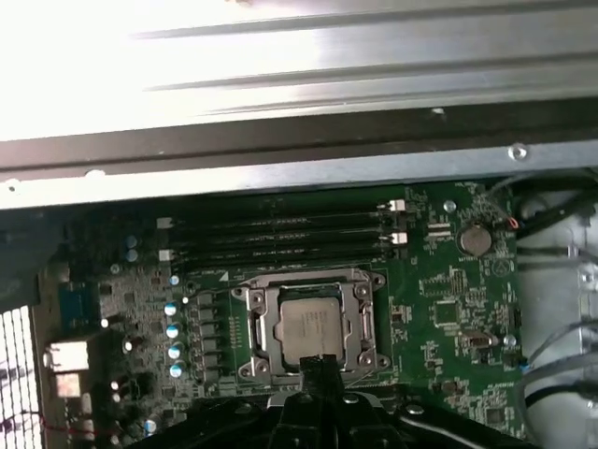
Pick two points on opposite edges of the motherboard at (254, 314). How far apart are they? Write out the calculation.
True size ≈ 30.2 cm
Endpoints: (62, 319), (518, 309)
Apparent size = sqrt((518 - 62)^2 + (319 - 309)^2) = 456 px
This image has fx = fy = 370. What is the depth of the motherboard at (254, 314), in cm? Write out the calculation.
Depth = focal length * true size / apparent size = 370 * 30.2 / 456 = 24.5 cm
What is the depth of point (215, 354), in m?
0.25
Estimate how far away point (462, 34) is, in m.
0.27
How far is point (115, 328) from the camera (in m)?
0.25
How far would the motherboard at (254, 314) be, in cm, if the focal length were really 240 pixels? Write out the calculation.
Depth = focal length * true size / apparent size = 240 * 30.2 / 456 = 15.9 cm
